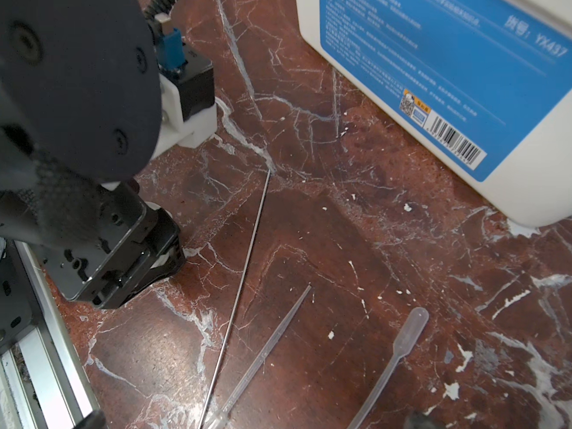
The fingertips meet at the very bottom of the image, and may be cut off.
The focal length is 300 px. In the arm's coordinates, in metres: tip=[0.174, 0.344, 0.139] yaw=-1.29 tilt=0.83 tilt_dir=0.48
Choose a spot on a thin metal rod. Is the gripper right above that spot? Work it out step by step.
Thin metal rod: at (209, 394)
Going straight down, the gripper lands at: (286, 392)
Offset right in the picture ≈ -0.058 m
Offset up in the picture ≈ -0.002 m
Picture right, in the arm's axes = (cos(yaw), sin(yaw)) = (cos(-1.29), sin(-1.29)) = (0.277, -0.961)
Picture up, in the arm's axes = (-sin(yaw), cos(yaw)) = (0.961, 0.277)
Move = offset right × picture right + offset up × picture up = -0.058 × (0.277, -0.961) + (-0.002) × (0.961, 0.277) = (-0.018, 0.055) m
New position = tip + move = (0.174, 0.344) + (-0.018, 0.055) = (0.156, 0.399) m
Length of the move = √((-0.018)² + 0.055²) = 0.058 m
Lined up (within 0.02 m)? 0.058 ≥ 0.02, so no
